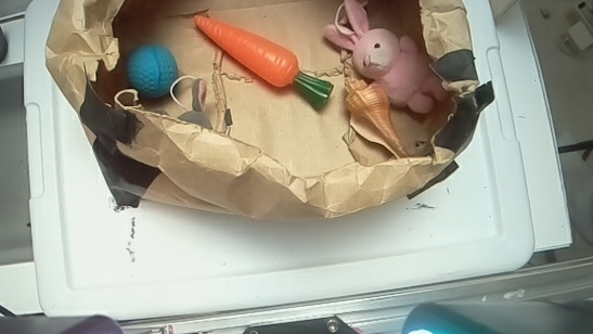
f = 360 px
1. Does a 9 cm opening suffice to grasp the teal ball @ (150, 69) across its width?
yes
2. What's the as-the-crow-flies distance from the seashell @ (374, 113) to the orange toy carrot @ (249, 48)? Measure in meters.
~0.111 m
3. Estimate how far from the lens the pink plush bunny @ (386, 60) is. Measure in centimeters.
~26.3 cm
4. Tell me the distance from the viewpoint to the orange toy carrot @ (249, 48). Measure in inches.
~11.2 in
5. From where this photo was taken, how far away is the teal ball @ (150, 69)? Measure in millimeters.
~266 mm
